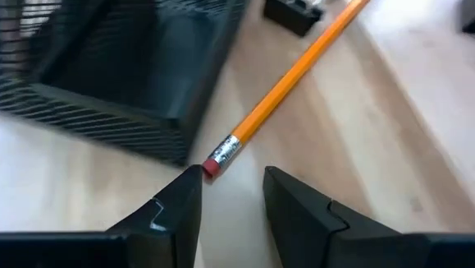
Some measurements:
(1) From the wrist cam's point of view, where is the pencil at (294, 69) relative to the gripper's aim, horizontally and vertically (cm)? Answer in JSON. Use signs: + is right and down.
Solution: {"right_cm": 3.0, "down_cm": -4.1}
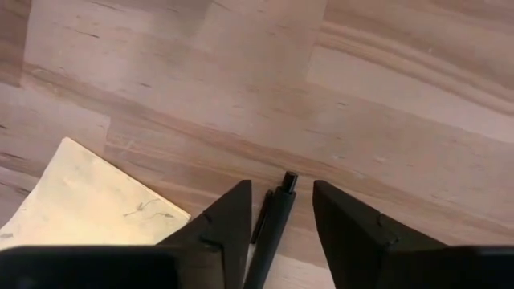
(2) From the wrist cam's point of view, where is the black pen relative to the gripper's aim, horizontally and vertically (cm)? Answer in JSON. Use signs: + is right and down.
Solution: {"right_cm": -0.7, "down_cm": 2.6}
